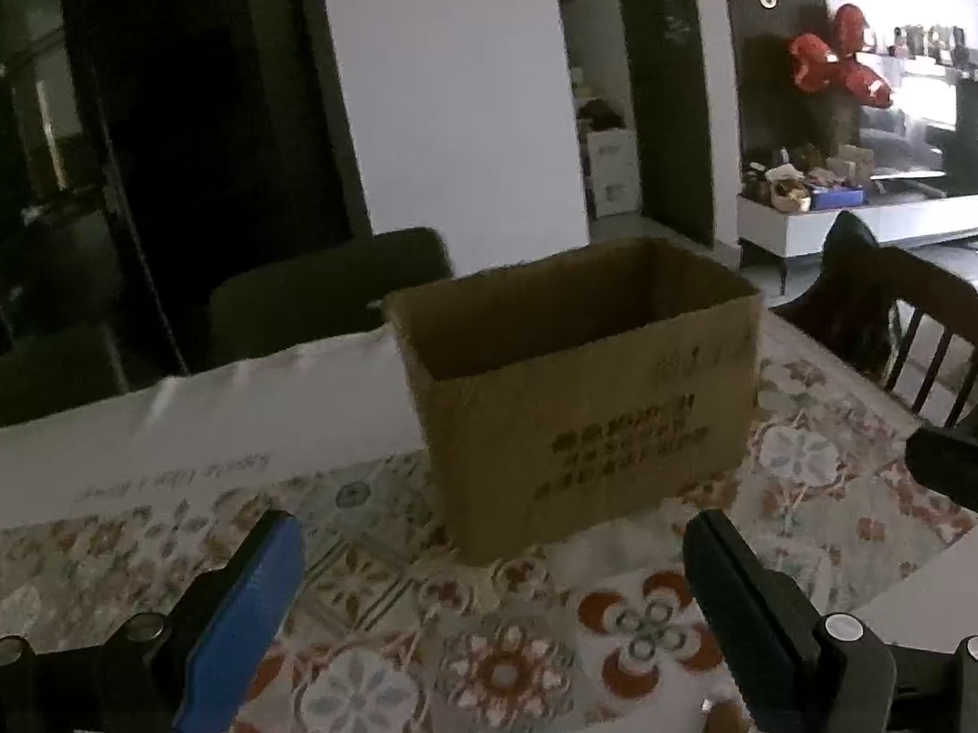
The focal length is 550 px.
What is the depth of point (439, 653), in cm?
30.3
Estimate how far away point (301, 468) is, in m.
0.49
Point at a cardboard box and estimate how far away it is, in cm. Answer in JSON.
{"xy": [581, 385], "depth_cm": 30.7}
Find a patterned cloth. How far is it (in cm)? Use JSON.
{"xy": [408, 654], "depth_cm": 30.5}
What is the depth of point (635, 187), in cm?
349.7
